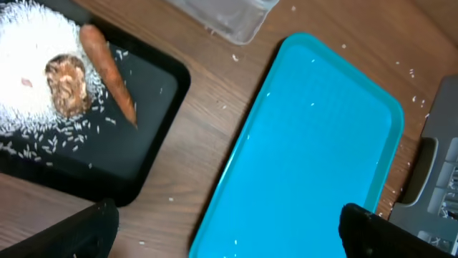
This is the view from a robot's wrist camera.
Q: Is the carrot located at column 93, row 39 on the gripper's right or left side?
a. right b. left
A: b. left
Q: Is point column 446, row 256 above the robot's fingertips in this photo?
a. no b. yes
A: a. no
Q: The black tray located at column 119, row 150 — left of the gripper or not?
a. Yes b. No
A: a. Yes
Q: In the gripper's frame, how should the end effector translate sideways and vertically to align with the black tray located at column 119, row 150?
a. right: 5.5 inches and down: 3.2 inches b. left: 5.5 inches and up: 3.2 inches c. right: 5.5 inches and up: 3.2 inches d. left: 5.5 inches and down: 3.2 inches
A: d. left: 5.5 inches and down: 3.2 inches
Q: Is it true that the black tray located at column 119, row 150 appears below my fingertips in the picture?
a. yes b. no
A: b. no
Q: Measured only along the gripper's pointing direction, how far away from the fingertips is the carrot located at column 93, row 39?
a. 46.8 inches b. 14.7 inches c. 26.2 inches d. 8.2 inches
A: d. 8.2 inches
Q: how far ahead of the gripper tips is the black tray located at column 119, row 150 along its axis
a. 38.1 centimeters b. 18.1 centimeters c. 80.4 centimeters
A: b. 18.1 centimeters
